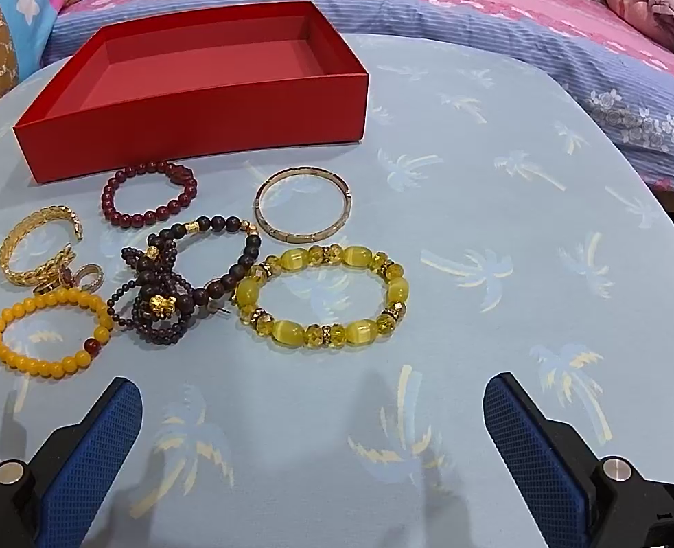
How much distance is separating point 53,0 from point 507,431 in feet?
2.434

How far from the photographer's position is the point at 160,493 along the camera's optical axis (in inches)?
5.29

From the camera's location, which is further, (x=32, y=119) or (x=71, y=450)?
(x=32, y=119)

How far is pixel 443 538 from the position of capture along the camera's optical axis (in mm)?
130

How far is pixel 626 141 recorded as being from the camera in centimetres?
50.7

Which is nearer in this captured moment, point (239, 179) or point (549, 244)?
point (549, 244)

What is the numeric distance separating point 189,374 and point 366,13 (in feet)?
1.619

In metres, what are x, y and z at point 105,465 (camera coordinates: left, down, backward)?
(0.054, 0.046, -0.082)

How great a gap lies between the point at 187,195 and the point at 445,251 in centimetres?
15.0

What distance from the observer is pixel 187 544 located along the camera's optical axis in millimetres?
123

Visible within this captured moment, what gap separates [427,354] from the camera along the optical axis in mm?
182

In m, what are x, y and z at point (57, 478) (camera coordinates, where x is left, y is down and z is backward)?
(0.053, 0.040, -0.062)

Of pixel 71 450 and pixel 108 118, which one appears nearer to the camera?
pixel 71 450

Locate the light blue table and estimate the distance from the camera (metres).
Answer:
(516, 229), 0.237 metres

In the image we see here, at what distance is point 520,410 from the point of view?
0.094m

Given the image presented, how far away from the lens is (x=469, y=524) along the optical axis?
0.437 ft

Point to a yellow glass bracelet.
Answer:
[320,298]

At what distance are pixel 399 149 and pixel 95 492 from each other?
0.877ft

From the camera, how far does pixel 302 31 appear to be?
42.3cm
